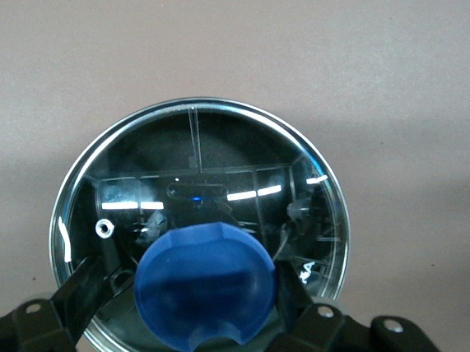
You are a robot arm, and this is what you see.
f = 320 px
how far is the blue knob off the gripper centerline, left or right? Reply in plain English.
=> The lateral offset of the blue knob from the gripper fingertips is 0.009 m to the right.
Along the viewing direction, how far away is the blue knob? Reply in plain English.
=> The range from the camera to the blue knob is 0.143 m.
